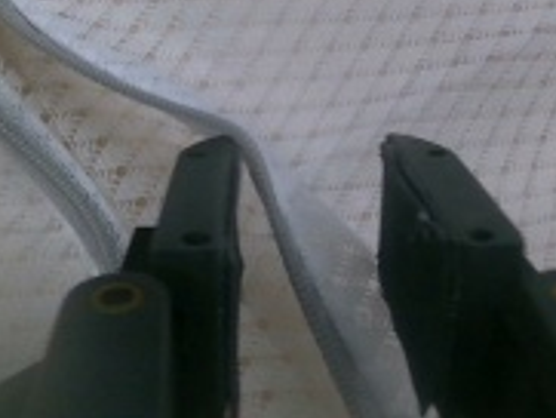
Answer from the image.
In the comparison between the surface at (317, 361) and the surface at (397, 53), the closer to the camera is the surface at (317, 361).
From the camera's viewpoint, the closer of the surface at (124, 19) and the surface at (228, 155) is the surface at (228, 155).
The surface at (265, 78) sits thirteen centimetres from the camera.
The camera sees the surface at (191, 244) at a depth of eight centimetres.
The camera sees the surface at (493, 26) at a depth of sixteen centimetres.
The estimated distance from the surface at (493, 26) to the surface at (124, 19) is nine centimetres.
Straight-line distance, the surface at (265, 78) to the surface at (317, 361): six centimetres.
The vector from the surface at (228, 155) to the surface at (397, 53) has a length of seven centimetres.
